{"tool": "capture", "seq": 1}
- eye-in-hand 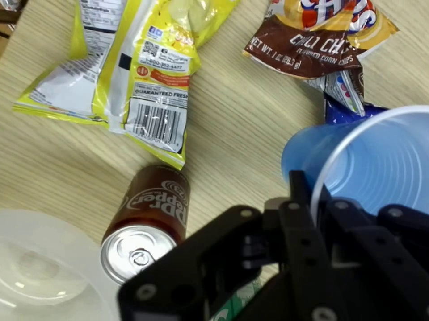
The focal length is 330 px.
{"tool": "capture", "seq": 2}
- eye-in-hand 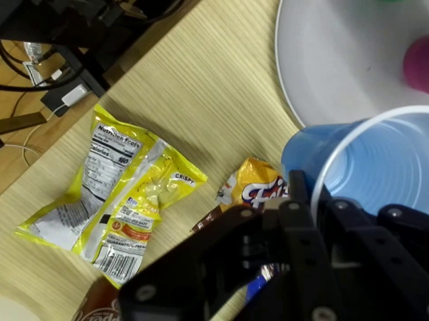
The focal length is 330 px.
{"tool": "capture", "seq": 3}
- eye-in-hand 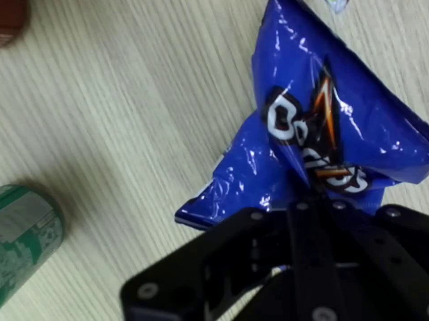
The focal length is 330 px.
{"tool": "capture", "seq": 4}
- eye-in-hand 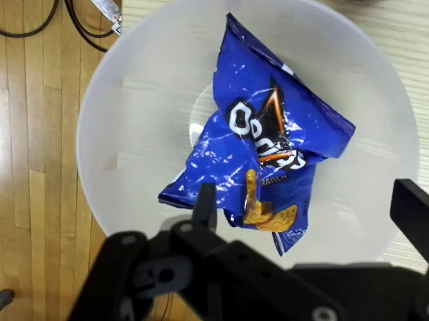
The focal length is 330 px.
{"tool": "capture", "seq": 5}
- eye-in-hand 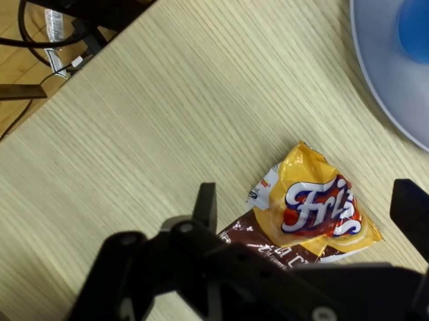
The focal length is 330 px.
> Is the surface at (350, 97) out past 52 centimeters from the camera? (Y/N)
N.
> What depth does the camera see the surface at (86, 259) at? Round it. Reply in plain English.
The surface at (86, 259) sits about 30 centimeters away.
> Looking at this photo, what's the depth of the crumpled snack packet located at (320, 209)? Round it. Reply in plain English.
Estimated at 23 centimeters.
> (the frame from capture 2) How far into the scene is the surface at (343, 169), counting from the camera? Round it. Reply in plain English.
Looks like 24 centimeters.
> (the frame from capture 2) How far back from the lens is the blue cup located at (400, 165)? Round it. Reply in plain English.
About 18 centimeters from the camera.
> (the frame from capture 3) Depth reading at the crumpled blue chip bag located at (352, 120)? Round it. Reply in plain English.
I'd estimate 13 centimeters.
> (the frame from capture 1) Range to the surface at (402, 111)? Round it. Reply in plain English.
I'd say 13 centimeters.
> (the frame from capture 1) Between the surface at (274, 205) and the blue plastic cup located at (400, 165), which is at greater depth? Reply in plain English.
The more distant is the blue plastic cup located at (400, 165).
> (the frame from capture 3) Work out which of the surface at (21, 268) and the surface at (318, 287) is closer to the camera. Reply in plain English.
the surface at (318, 287)
